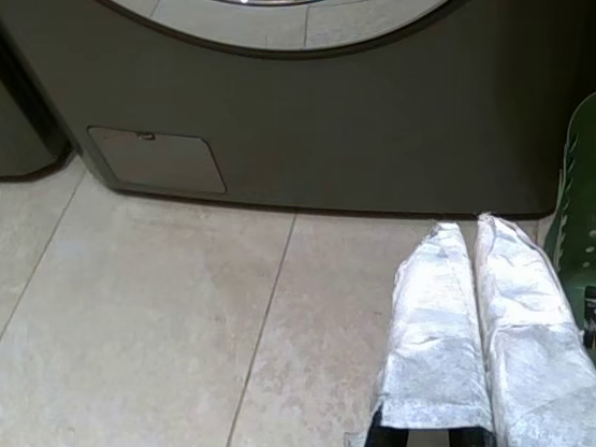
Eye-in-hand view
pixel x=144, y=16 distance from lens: 754 mm
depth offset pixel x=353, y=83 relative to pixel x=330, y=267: -170 mm
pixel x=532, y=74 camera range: 721 mm
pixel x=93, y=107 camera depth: 922 mm
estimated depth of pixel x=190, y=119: 889 mm
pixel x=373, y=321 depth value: 888 mm
